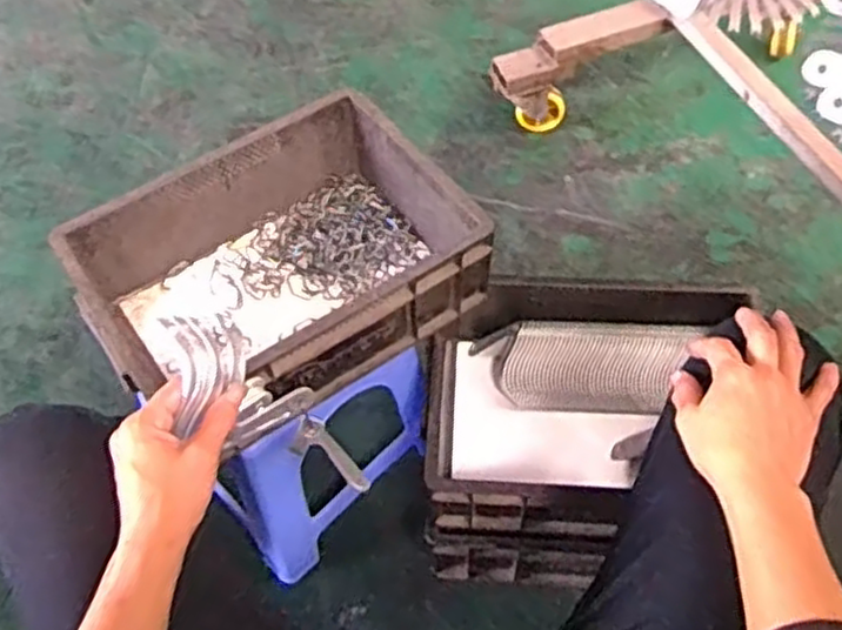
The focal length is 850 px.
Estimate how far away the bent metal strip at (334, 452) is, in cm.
66.2
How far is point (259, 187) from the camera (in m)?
0.777
